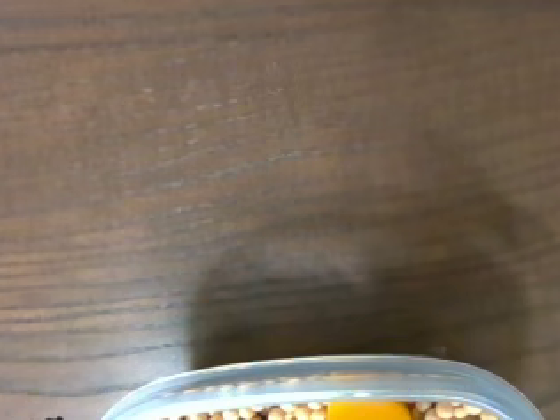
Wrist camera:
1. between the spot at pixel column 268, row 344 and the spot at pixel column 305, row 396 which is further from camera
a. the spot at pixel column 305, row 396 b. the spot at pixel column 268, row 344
b.
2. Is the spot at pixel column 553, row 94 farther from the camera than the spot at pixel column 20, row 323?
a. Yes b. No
b.
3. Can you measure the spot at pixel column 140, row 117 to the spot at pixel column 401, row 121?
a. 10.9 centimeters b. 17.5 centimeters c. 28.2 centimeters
a.
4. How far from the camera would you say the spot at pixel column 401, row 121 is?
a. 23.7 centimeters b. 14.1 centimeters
a.
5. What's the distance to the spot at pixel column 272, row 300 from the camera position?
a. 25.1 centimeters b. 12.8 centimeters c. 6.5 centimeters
a.
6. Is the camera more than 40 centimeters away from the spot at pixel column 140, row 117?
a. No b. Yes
a.
